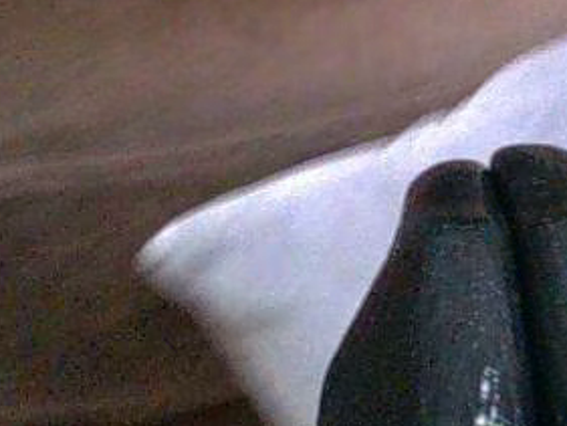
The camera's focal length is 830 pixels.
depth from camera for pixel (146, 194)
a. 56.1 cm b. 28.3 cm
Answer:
b
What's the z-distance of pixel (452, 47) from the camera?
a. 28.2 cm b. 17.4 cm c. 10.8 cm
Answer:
a
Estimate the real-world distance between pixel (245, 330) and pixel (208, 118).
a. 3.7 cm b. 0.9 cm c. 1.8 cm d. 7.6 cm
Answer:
d
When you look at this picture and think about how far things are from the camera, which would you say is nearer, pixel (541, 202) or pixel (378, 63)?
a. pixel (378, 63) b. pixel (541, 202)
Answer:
b
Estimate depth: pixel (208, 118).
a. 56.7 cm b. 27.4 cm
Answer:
b
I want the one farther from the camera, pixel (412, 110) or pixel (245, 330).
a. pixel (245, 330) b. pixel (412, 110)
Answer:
b
